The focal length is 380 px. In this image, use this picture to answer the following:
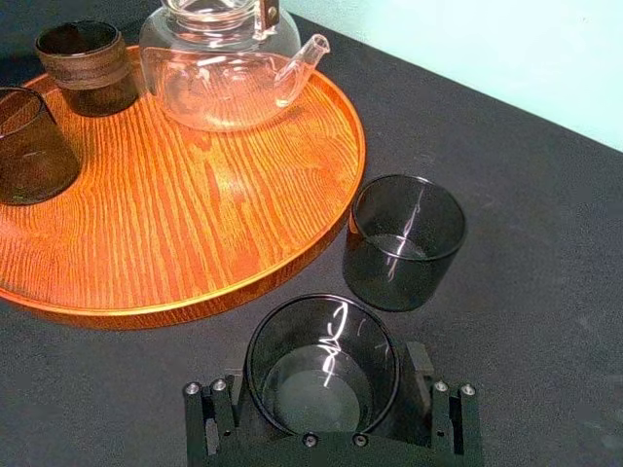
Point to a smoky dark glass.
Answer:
(321, 365)

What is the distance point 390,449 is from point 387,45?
454mm

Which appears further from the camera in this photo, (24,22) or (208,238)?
(24,22)

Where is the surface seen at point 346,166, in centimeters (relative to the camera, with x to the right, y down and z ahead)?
(2.7, -6.0, 31.8)

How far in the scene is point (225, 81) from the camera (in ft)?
0.992

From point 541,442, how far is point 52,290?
0.293 metres

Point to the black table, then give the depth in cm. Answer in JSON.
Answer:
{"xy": [545, 214], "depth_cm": 29.4}

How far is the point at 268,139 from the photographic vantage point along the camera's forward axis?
1.120ft

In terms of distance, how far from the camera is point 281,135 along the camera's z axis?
1.131 feet

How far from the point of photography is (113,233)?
0.886 ft

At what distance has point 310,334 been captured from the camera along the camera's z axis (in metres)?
0.199

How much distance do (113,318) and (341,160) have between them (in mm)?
207

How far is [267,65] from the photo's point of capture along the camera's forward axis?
304 mm

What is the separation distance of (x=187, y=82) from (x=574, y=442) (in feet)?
1.137

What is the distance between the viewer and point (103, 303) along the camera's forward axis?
0.768ft

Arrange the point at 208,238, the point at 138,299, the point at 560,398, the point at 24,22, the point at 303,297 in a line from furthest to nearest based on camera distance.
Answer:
the point at 24,22, the point at 208,238, the point at 138,299, the point at 560,398, the point at 303,297

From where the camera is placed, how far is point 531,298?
0.247 metres

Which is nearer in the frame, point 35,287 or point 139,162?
point 35,287

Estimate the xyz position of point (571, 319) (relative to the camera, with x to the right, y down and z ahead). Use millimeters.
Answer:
(162, 50, 238)
